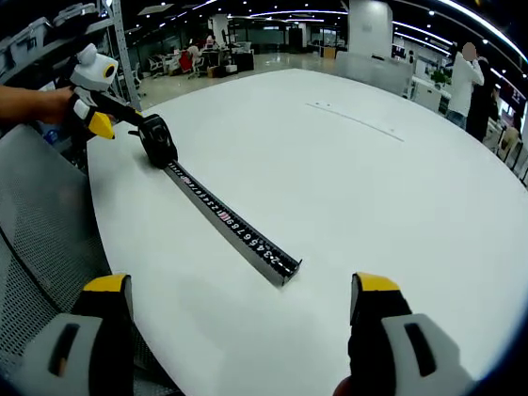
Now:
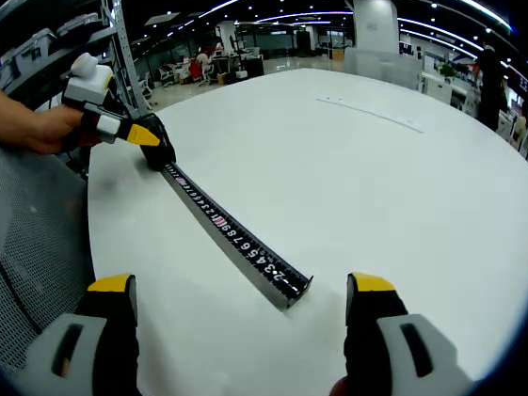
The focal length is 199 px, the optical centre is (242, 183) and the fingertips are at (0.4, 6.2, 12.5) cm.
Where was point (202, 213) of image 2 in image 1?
[208, 208]
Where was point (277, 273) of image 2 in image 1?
[273, 258]
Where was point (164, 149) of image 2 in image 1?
[167, 148]
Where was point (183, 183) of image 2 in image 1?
[187, 182]
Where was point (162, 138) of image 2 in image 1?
[166, 139]
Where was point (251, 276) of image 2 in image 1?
[252, 260]
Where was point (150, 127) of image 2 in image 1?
[155, 128]
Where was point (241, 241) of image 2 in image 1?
[243, 232]
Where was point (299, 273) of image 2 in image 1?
[290, 258]
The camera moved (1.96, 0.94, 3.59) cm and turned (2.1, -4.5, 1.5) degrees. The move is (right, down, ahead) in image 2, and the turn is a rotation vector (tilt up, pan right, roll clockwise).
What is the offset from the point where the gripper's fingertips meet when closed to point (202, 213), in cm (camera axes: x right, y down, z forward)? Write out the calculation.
Same point in image 1: (208, 208)
Lens distortion: small
With the camera's turn undone = (208, 208) rotated by (-2.1, 4.5, -1.5) degrees = (225, 216)
Parallax in x = 225 - 202 = 23 px
Pixels from centre = 225 - 242 = -17 px
Depth = (focal length * move right - pixels from centre * move ahead) / parallax = (199 * 1.96 - (-17) * 3.59) / 23 = (390.04 - (-61.03)) / 23 = 451.07 / 23 = 19.6 cm
Right of the camera = (x - centre x) * depth / focal length = (202 - 242) * 19.6 / 199 = -3.9 cm
Down from the camera = (y - centre y) * depth / focal length = (213 - 183) * 19.6 / 199 = 3.0 cm
From the fingertips = (right, down, depth) - fingertips = (-3.9, 3.0, 19.6) - (0.4, 6.2, 12.5) = (-4.3, -3.2, 7.1) cm
If I closed now, would that point be between the fingertips? no
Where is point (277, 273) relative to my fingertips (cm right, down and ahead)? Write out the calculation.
Same point in image 1: (273, 258)
Lens distortion: small
With the camera's turn undone = (273, 258) rotated by (-2.1, 4.5, -1.5) degrees = (292, 267)
Parallax in x = 292 - 277 = 15 px
Pixels from centre = 292 - 242 = 50 px
Depth = (focal length * move right - pixels from centre * move ahead) / parallax = (199 * 1.96 - 50 * 3.59) / 15 = (390.04 - 179.5) / 15 = 210.54 / 15 = 14.0 cm
Right of the camera: about 2.7 cm
Down from the camera: about 6.9 cm
From the fingertips = (right, down, depth) - fingertips = (2.7, 6.9, 14.0) - (0.4, 6.2, 12.5) = (2.3, 0.7, 1.5) cm
If I closed now, would that point be between the fingertips? maybe
